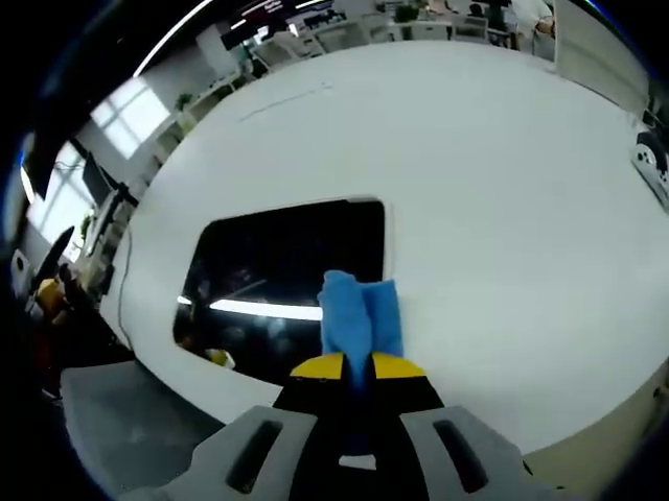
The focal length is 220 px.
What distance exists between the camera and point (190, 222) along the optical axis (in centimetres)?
27.5

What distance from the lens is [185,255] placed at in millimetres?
241

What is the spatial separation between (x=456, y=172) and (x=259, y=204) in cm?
21.0

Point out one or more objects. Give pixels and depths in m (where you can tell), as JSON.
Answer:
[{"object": "cleaning cloth", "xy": [359, 318], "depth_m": 0.107}, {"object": "mirror", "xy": [282, 277]}]

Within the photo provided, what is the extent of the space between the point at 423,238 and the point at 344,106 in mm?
280

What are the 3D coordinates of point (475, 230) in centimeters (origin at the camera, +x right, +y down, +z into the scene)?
(9.9, -2.0, 14.9)

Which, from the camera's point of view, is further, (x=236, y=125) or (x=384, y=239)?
(x=236, y=125)

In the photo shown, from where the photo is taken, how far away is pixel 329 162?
0.762ft

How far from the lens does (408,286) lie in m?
0.145

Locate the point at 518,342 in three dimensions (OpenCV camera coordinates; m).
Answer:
(0.113, 0.057, 0.103)

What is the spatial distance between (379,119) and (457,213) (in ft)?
0.600

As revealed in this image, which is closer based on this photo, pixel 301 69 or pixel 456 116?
pixel 456 116

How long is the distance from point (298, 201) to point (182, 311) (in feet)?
0.593

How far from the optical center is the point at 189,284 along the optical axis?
0.677 ft

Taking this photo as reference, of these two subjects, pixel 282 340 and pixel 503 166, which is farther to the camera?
pixel 503 166

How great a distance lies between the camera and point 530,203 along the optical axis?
0.468 feet

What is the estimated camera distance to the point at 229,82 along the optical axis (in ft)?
7.851

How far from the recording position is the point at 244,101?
1.925 ft
